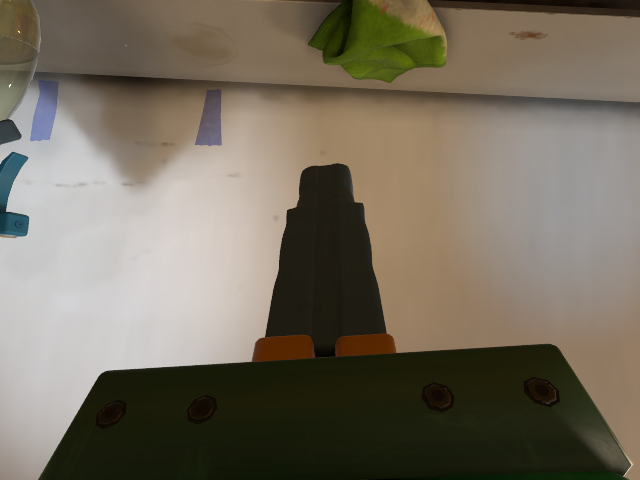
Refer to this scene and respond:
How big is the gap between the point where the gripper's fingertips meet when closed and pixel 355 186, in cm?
34.7

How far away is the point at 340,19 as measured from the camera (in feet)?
1.225

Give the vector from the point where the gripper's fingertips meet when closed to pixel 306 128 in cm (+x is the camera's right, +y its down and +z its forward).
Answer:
(-2.2, -13.2, 35.2)

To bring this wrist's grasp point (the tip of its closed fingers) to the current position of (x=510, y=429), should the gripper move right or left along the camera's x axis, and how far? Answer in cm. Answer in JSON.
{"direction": "right", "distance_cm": 2.3}

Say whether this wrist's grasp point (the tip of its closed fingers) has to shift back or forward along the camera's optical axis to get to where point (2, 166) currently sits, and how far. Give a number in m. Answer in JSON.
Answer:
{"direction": "forward", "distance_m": 0.136}

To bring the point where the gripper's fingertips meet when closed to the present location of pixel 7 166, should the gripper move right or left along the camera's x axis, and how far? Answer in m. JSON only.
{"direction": "left", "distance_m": 0.263}

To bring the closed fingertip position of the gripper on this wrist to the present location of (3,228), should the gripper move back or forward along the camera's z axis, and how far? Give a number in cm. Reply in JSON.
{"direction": "forward", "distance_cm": 12.4}

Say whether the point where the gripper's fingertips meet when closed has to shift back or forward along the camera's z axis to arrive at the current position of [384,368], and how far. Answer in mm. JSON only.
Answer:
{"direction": "back", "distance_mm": 106}

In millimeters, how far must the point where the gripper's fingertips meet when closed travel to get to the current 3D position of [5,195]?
307

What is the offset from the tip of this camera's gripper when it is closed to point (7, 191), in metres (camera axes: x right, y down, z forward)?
(-0.270, -0.015, 0.145)

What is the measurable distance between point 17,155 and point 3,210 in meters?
0.048

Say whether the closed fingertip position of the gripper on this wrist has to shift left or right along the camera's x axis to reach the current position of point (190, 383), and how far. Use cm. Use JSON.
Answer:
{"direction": "left", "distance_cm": 2.5}

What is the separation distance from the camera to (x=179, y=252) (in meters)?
0.498

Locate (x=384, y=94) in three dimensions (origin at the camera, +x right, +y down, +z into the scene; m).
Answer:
(0.092, -0.208, 0.523)

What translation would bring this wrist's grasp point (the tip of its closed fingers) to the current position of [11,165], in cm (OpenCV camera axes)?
(-26.2, -3.6, 14.0)

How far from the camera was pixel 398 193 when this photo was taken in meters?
0.505

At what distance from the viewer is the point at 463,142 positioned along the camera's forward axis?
20.21 inches

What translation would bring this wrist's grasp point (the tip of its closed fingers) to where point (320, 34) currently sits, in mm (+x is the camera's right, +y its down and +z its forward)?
(-3, -197, 231)

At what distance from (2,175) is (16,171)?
0.035 ft
